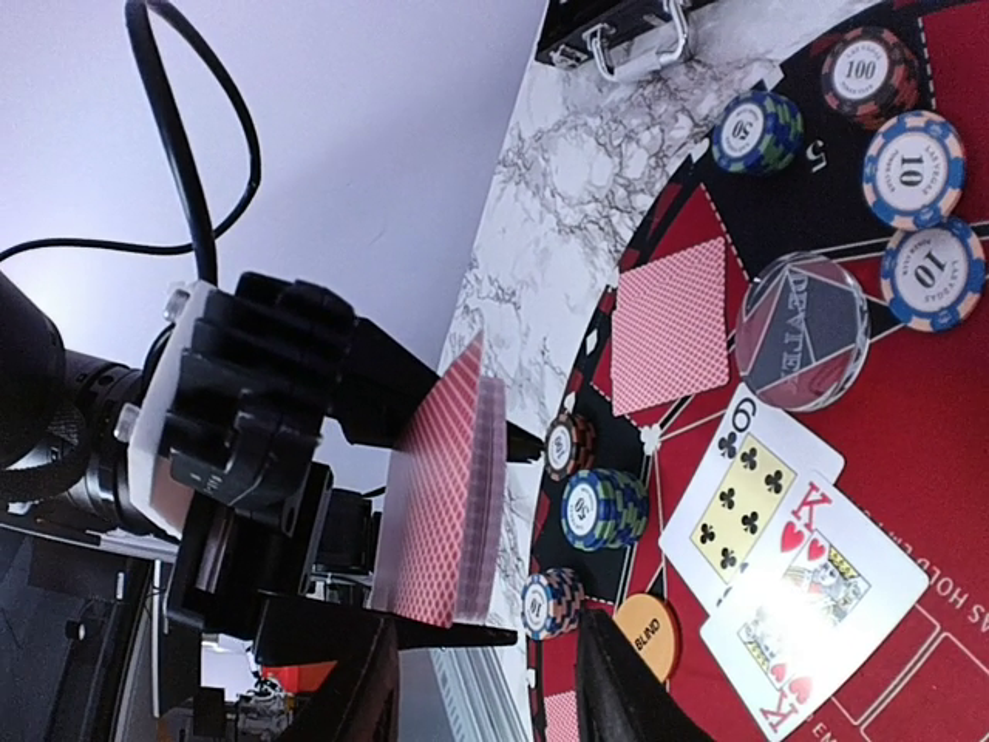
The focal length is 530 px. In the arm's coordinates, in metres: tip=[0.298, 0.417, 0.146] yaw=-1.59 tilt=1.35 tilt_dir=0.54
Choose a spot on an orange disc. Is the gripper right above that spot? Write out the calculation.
Orange disc: pixel (646, 622)
Where the gripper would land: (847, 595)
Offset right in the image ≈ -0.107 m
Offset up in the image ≈ 0.005 m (measured in the arm's xy plane; from this camera angle, the point appears below the landing spot)
Image right, in the arm's axes = (cos(yaw), sin(yaw)) = (cos(-1.59), sin(-1.59)) = (-0.019, -1.000)
Image up, in the arm's axes = (-sin(yaw), cos(yaw)) = (1.000, -0.019)
Move = offset right × image right + offset up × image up = -0.107 × (-0.019, -1.000) + 0.005 × (1.000, -0.019) = (0.007, 0.107) m
New position = tip + move = (0.298, 0.417) + (0.007, 0.107) = (0.305, 0.524) m
Distance to move = √(0.007² + 0.107²) = 0.107 m
Lined up (within 0.02 m)? 0.107 ≥ 0.02, so no
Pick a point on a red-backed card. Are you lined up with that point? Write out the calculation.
Red-backed card: pixel (668, 320)
Where the gripper would land: (847, 595)
Offset right in the image ≈ -0.061 m
Offset up in the image ≈ 0.148 m
Image right, in the arm's axes = (cos(yaw), sin(yaw)) = (cos(-1.59), sin(-1.59)) = (-0.019, -1.000)
Image up, in the arm's axes = (-sin(yaw), cos(yaw)) = (1.000, -0.019)
Move = offset right × image right + offset up × image up = -0.061 × (-0.019, -1.000) + 0.148 × (1.000, -0.019) = (0.149, 0.058) m
New position = tip + move = (0.298, 0.417) + (0.149, 0.058) = (0.447, 0.475) m
Distance to move = √(0.149² + 0.058²) = 0.160 m
Lined up (within 0.02 m)? 0.160 ≥ 0.02, so no
